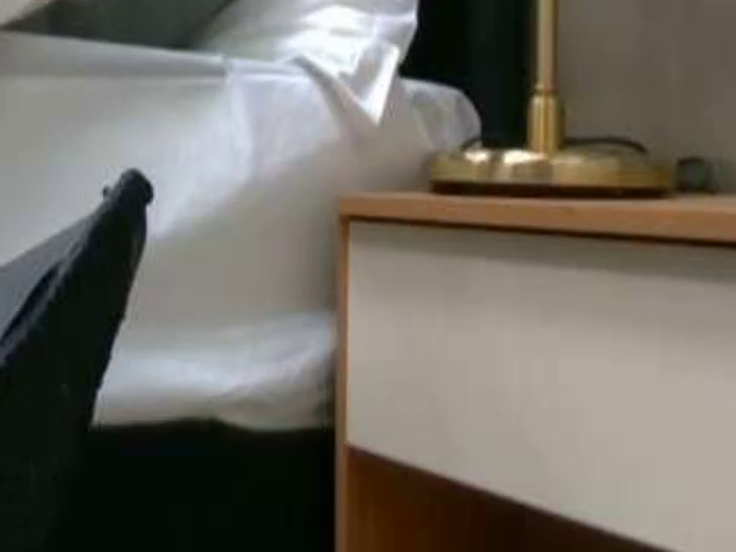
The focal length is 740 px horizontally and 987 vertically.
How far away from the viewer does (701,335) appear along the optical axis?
1.337ft

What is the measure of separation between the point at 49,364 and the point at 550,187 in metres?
0.485

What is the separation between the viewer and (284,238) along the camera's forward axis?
61.5cm

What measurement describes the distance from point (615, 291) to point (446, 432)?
16.5 centimetres

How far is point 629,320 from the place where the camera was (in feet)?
1.442

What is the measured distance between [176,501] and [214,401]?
0.259ft

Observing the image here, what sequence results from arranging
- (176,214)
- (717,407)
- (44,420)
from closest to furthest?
1. (44,420)
2. (717,407)
3. (176,214)

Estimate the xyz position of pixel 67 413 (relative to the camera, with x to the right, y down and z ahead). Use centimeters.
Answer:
(-4.1, 1.4, 10.3)

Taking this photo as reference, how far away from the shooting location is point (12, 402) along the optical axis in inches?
3.57

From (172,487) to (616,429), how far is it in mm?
350

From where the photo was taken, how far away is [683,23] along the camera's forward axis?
0.688m

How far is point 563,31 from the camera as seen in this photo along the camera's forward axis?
783 mm

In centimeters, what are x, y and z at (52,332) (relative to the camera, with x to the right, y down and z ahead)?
(-4.1, 0.5, 9.9)

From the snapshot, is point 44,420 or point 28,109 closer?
point 44,420

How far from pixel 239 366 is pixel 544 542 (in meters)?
0.437

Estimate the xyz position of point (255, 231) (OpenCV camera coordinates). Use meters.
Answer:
(-0.089, -0.028, 0.595)

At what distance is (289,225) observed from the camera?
617 mm

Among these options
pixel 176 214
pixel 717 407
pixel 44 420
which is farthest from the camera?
pixel 176 214

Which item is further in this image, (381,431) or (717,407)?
(381,431)

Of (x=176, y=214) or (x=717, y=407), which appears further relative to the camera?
(x=176, y=214)

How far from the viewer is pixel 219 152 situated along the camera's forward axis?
575 millimetres

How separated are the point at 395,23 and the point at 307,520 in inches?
14.79

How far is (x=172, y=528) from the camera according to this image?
60.9cm
